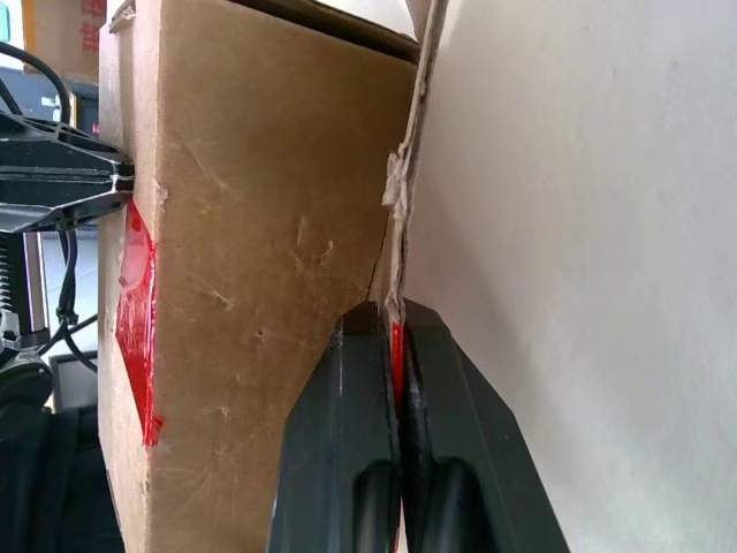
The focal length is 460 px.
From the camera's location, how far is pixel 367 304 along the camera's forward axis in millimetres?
81

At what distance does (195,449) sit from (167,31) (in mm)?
82

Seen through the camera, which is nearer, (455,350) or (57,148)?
(455,350)

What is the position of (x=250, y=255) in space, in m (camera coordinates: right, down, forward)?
(-0.023, -0.004, 0.093)

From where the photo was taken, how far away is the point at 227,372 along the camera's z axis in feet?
0.323

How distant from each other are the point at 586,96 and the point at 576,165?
13mm

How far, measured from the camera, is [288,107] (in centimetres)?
8.8

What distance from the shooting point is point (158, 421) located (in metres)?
0.092

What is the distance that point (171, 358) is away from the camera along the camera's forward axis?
9.3cm

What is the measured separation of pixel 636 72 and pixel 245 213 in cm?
7.8

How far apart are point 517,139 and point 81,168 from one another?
10.9cm

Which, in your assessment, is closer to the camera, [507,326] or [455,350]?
[455,350]

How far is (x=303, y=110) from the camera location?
0.089m

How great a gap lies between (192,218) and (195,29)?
3.3cm

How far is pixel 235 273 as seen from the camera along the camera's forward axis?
0.093 m

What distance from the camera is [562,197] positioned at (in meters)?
0.096

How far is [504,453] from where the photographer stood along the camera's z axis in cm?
6.1

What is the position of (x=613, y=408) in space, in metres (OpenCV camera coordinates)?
(0.050, 0.026, 0.090)

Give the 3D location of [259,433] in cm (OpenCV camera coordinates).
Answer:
(-2.3, 3.5, 10.1)

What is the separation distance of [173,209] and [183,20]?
0.107ft

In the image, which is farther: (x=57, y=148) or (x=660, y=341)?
(x=57, y=148)
